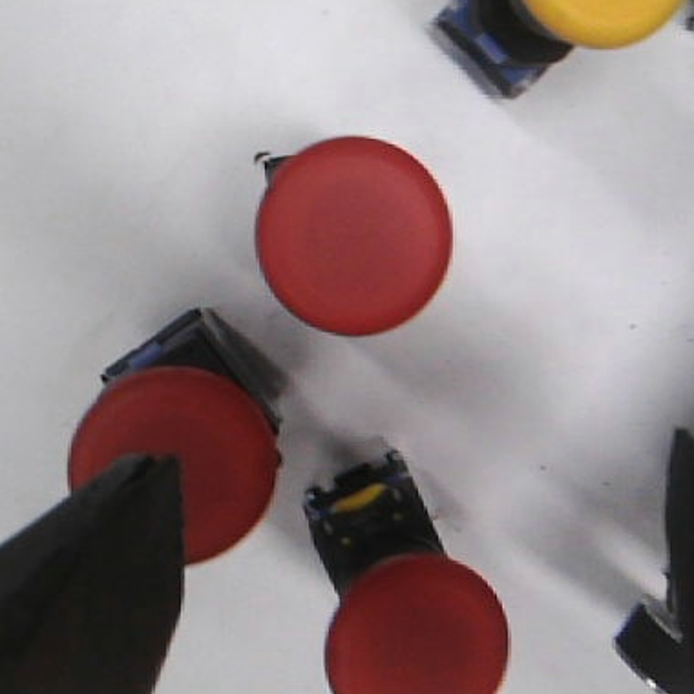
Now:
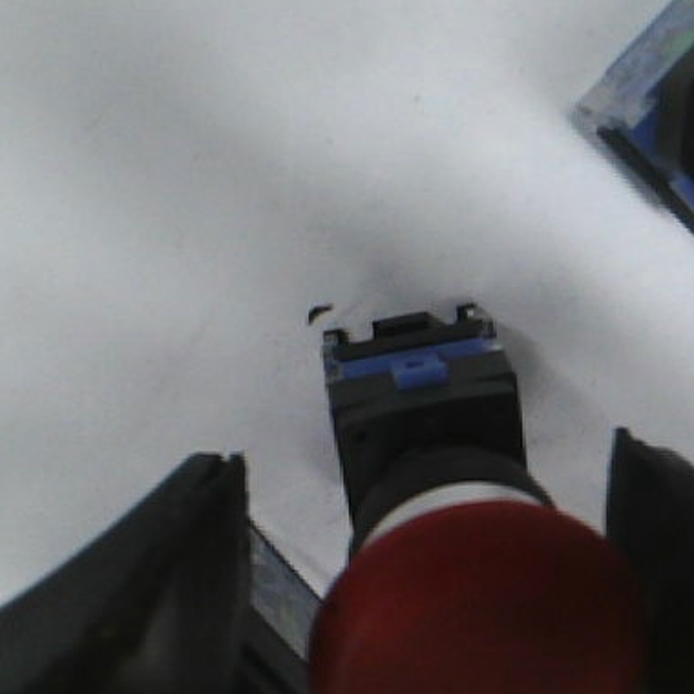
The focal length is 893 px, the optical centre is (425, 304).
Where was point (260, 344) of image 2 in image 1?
[218, 178]
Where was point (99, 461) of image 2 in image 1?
[102, 259]
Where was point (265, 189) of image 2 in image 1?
[224, 68]
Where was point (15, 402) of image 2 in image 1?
[46, 211]
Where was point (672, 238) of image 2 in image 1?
[503, 118]
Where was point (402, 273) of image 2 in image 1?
[317, 132]
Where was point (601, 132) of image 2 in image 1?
[442, 25]
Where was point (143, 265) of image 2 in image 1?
[140, 117]
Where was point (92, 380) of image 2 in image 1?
[100, 198]
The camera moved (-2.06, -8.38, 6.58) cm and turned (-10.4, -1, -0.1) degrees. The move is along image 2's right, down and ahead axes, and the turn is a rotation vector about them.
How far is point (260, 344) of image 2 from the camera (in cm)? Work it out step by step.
Match in image 1: (218, 178)
Lens distortion: small
Corrected for the turn = (218, 178) rotated by (10.4, 1, 0.1) degrees = (226, 7)
Shift in y = 7 - 344 = -337 px
Pixels from centre = 7 - 304 = -297 px
Depth = (focal length * move down - pixels from centre * move ahead) / shift = (893 * (-8.38) - (-297) * 6.58) / (-337) = (-7483.34 - (-1954.26)) / (-337) = -5529.08 / (-337) = 16.4 cm
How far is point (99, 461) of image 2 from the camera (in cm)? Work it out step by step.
Match in image 1: (102, 259)
Lens distortion: small
Corrected for the turn = (102, 259) rotated by (10.4, 1, 0.1) degrees = (112, 93)
Shift in y = 93 - 461 = -368 px
Pixels from centre = 93 - 304 = -211 px
Depth = (focal length * move down - pixels from centre * move ahead) / shift = (893 * (-8.38) - (-211) * 6.58) / (-368) = (-7483.34 - (-1388.38)) / (-368) = -6094.96 / (-368) = 16.6 cm
